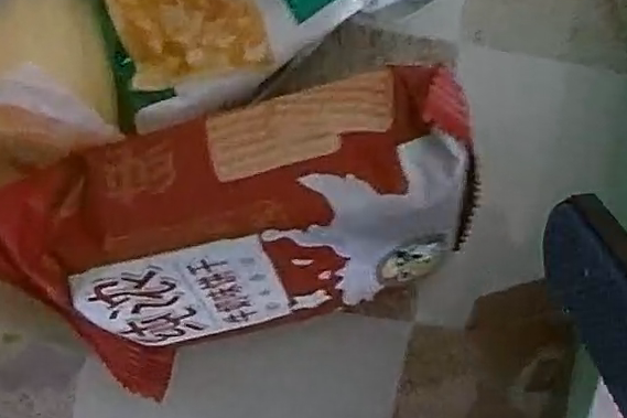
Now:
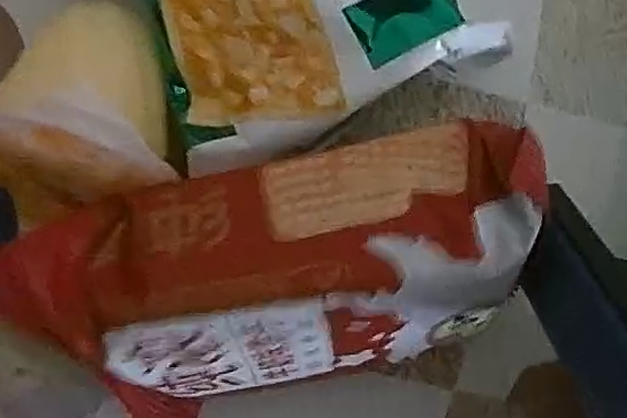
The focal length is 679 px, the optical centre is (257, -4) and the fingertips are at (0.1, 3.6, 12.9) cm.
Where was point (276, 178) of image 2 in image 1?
[215, 129]
